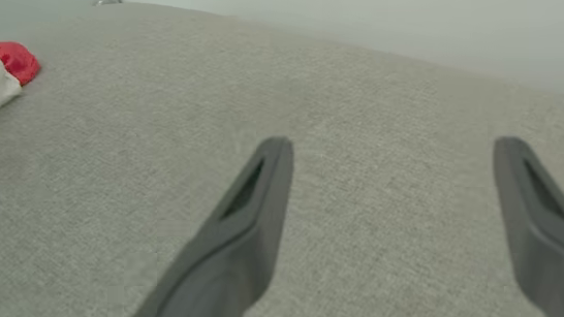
**Question:** Depth of point column 489, row 96 from the viewer?
**Answer:** about 33.7 cm

**Question:** Along the viewing direction, how far away is point column 208, row 113?
**Answer:** about 35.9 cm

**Question:** which is deeper point column 544, row 10 or point column 358, row 261
**Answer:** point column 544, row 10

**Question:** Tell me the distance between point column 208, row 113 and point column 366, row 251.
**Answer:** about 17.0 cm

**Question:** From this vantage point, how far off is point column 208, row 242?
**Answer:** about 8.5 cm

**Question:** Report the depth value at point column 366, row 251.
**Answer:** about 23.4 cm

